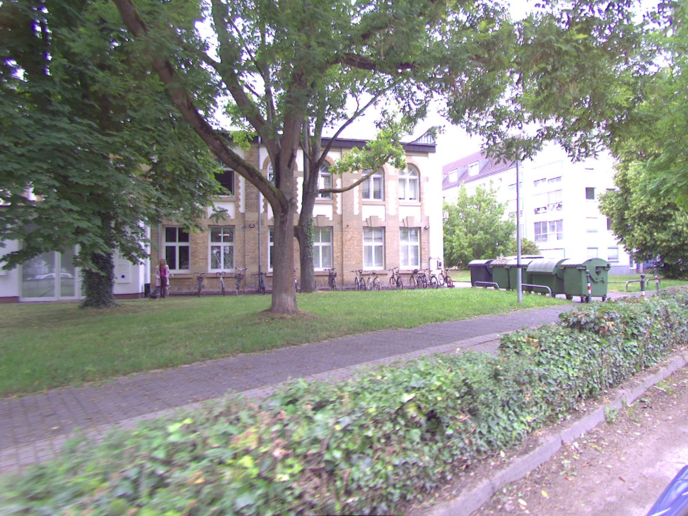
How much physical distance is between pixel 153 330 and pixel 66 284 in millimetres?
14777

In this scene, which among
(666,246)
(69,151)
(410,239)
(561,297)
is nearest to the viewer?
(69,151)

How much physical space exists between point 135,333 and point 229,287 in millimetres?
13641

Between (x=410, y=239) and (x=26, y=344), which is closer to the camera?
(x=26, y=344)

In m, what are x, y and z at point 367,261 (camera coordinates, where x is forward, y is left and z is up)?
(23.65, -1.29, -0.17)

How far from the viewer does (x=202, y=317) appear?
9393mm

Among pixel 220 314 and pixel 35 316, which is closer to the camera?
pixel 220 314

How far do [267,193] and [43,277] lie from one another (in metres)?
16.2

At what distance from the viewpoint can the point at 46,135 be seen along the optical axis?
27.1 feet

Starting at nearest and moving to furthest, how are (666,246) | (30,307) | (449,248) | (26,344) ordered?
(26,344)
(30,307)
(666,246)
(449,248)

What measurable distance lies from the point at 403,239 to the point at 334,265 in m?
4.45

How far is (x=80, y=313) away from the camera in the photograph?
11.6m

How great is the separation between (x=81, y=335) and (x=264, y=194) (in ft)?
13.5

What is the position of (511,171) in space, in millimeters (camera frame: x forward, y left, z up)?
(52204, -20735, 10270)

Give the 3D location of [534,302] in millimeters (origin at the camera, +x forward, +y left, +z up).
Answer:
(12205, -5534, -1246)

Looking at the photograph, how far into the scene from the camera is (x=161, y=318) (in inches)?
371

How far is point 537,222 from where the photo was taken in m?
48.4

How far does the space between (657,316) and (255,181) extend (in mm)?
6862

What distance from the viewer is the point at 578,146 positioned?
826 cm

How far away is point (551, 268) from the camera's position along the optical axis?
1485cm

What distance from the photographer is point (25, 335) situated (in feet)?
26.3

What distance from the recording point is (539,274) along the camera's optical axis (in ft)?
51.3

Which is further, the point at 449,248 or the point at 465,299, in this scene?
the point at 449,248
